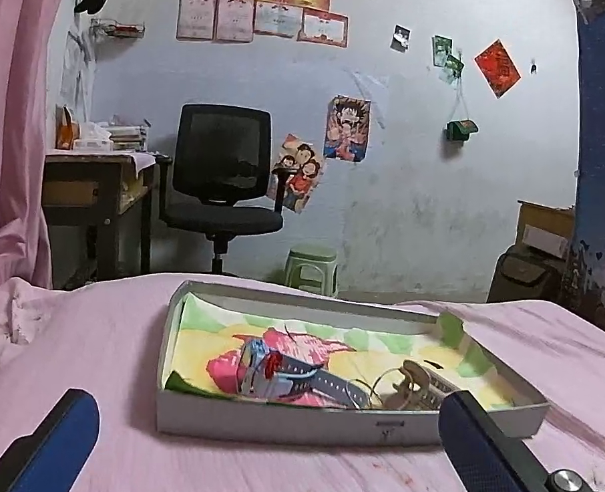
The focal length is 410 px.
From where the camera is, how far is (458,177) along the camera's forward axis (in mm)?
2441

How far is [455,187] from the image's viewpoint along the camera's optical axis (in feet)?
8.025

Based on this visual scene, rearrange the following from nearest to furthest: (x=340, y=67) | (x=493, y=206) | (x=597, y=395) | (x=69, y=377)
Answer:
(x=69, y=377)
(x=597, y=395)
(x=340, y=67)
(x=493, y=206)

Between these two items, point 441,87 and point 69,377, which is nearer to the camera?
point 69,377

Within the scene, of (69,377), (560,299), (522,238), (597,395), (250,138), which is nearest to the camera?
(69,377)

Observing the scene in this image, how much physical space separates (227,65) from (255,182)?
2.152 ft

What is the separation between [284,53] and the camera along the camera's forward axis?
202.6 centimetres

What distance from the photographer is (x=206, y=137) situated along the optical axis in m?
1.841

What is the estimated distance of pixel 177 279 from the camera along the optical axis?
23.12 inches

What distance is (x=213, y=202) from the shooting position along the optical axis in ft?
6.390

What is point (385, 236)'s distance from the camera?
2385 mm

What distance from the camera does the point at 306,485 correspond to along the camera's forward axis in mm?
214

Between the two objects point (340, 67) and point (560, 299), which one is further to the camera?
point (340, 67)

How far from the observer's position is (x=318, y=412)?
0.249m

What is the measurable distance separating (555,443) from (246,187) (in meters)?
1.755

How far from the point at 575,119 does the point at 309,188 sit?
7.560ft

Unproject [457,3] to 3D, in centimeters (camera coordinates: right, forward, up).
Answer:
(103.6, 221.7, 158.9)

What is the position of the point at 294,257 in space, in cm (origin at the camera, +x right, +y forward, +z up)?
(-3.8, 202.5, -5.8)

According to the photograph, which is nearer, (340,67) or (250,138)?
(250,138)

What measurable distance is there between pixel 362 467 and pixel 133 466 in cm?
14.6

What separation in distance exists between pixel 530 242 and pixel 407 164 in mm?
924

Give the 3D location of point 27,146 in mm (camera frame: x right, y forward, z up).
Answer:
(-598, 740, 234)

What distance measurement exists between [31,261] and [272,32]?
5.662ft
